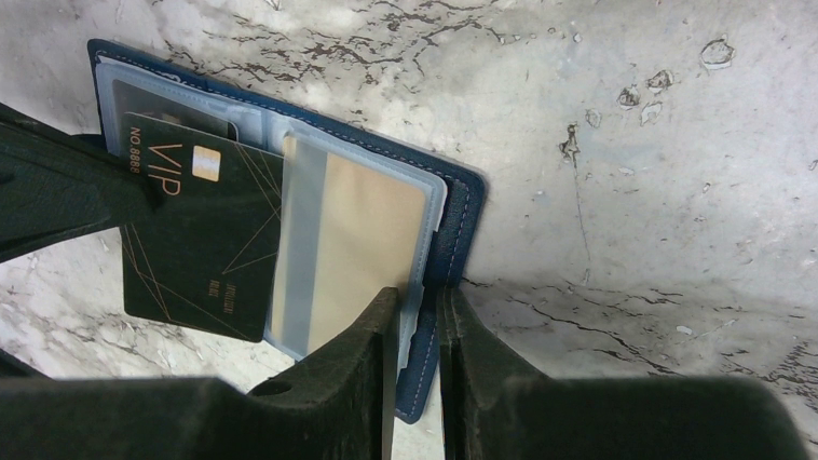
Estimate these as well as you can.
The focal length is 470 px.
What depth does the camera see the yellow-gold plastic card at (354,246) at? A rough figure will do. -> 153 mm
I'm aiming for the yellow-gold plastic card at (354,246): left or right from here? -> Left
